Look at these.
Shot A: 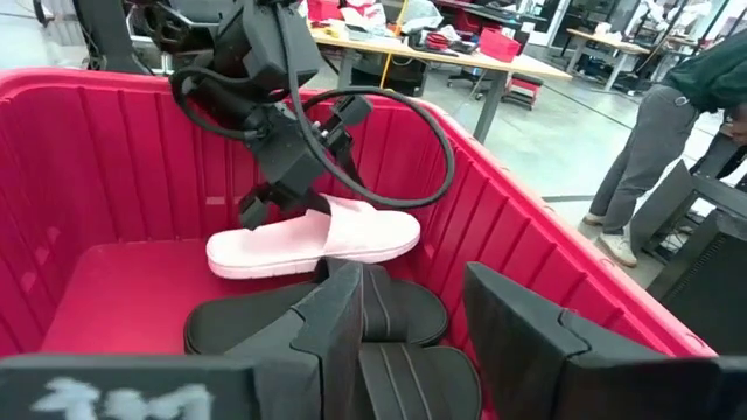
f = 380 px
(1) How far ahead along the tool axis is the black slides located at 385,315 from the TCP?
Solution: 8.5 inches in the pointing direction.
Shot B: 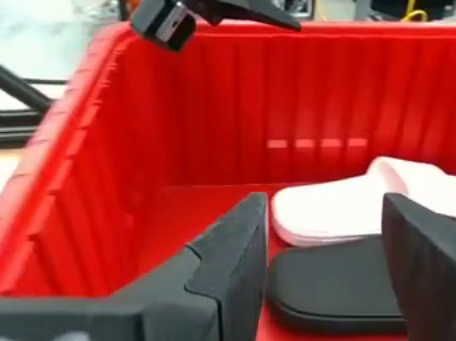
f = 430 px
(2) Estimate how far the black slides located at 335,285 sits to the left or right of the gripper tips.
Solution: Probably 1.3 inches to the right.
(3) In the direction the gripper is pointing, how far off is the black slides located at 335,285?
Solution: It's 8.1 inches.
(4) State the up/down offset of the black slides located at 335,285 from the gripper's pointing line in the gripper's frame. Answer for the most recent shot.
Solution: The black slides located at 335,285 are 7.7 inches down.
